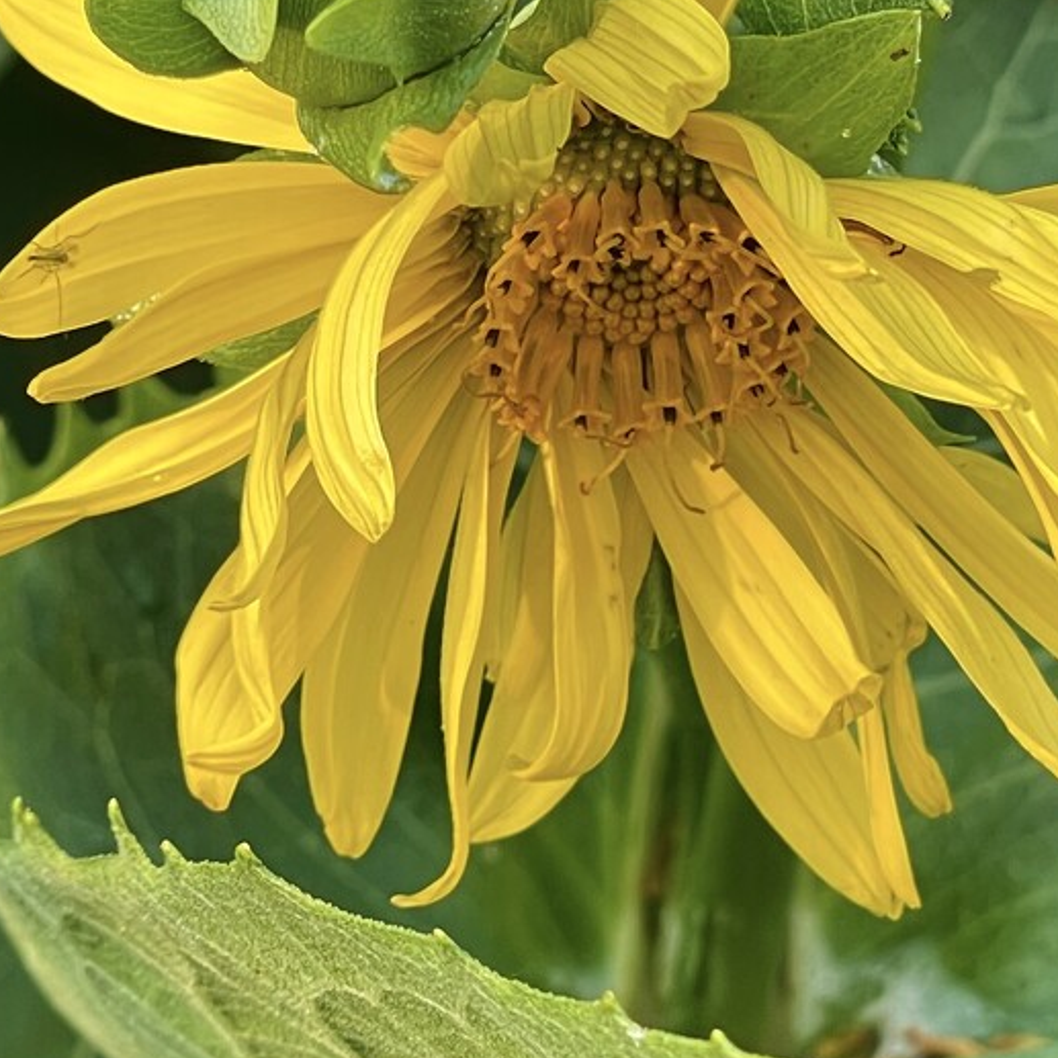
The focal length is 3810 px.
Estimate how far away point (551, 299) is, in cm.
23.7
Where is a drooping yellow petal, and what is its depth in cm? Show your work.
Location: (465, 637)
Endpoints: (432, 901), (492, 428)
Size in pixels = √((492 - 432)² + (901 - 428)²) = 477 px
Actual size ≈ 2.9 cm
Distance from the camera = focal length × actual size / size in pixels = 3810 × 2.9 / 477 = 23.2 cm
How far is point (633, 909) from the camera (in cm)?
27.3
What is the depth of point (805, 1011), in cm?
27.7
